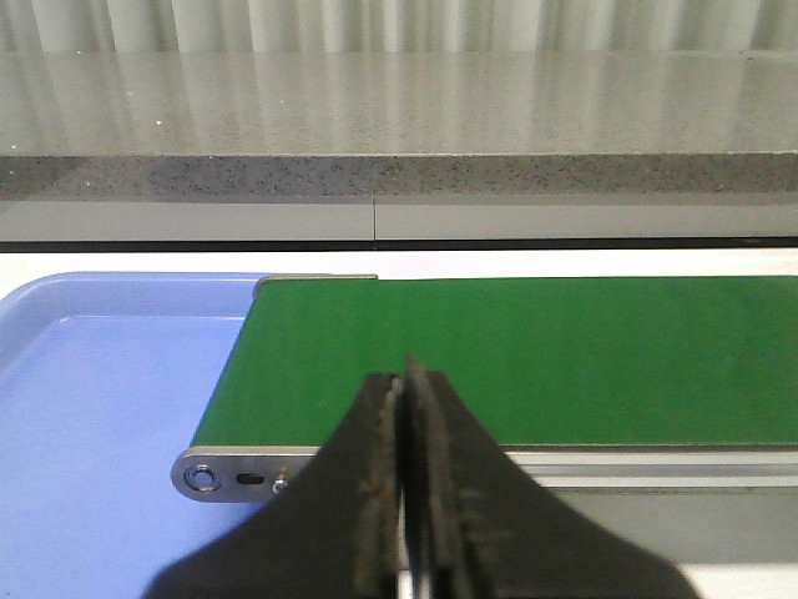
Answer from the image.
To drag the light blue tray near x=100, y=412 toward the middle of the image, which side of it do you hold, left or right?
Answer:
right
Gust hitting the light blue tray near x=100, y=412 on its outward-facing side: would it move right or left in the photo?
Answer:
right
